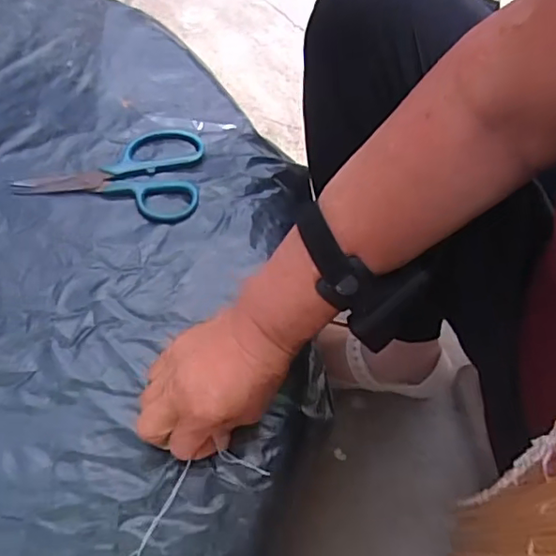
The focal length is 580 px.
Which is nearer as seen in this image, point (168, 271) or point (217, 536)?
point (217, 536)

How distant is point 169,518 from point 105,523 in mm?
46

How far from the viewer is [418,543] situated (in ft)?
2.15

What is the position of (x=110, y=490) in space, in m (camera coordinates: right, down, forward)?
(-0.127, 0.158, 0.453)

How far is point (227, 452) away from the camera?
472 mm

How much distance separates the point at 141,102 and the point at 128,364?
28.7cm

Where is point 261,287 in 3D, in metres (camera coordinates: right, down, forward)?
(-0.012, 0.005, 0.408)

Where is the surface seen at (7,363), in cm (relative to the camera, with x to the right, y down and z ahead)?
(-22.3, 6.8, 48.2)

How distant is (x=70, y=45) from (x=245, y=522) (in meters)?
0.53

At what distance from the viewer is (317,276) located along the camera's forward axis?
38.8 cm

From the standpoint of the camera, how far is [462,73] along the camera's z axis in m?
0.31

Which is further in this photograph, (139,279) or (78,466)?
(139,279)

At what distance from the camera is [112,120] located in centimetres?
59.4

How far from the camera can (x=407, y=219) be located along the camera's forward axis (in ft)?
1.17

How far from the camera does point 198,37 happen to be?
1009mm

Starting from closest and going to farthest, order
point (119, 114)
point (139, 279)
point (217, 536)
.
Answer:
point (217, 536)
point (139, 279)
point (119, 114)

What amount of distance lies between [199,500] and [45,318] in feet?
0.65

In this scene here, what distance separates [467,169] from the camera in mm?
333

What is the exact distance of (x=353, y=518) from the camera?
2.188 feet

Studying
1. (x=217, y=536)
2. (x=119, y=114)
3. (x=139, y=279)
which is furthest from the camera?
(x=119, y=114)

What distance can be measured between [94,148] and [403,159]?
36.0 centimetres

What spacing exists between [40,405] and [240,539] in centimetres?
18.7

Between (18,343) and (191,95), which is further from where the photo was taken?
(191,95)
